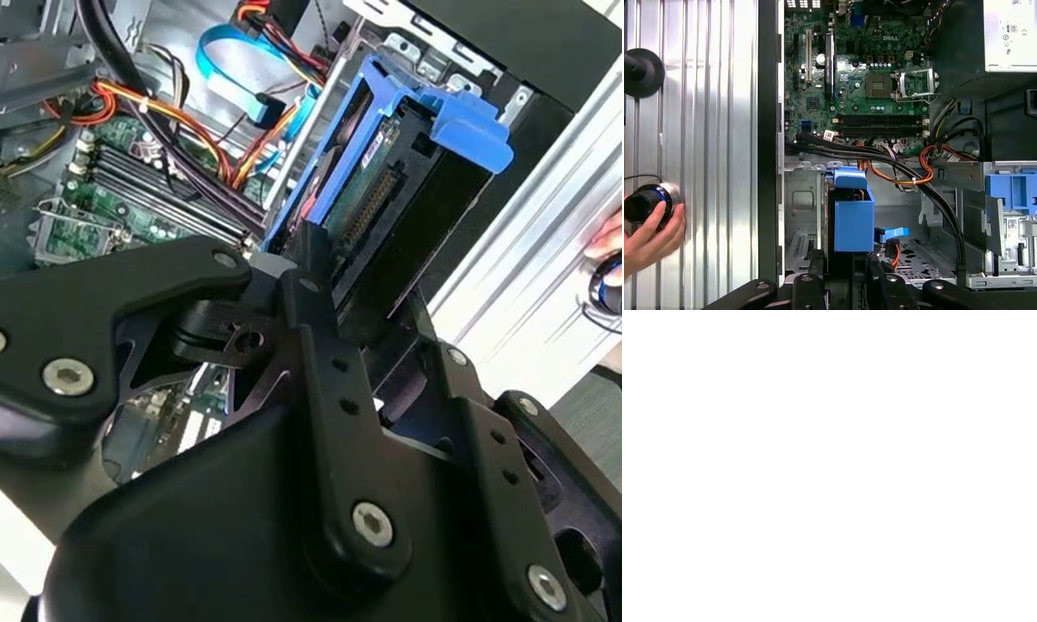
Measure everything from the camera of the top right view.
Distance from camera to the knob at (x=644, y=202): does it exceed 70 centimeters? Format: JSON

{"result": false}

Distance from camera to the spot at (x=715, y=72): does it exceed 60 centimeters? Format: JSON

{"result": false}

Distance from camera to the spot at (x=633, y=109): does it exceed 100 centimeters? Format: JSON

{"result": false}

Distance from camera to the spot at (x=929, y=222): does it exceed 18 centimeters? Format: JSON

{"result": true}

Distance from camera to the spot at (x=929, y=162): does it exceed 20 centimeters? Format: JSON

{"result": true}

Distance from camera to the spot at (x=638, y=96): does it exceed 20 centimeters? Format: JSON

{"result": true}

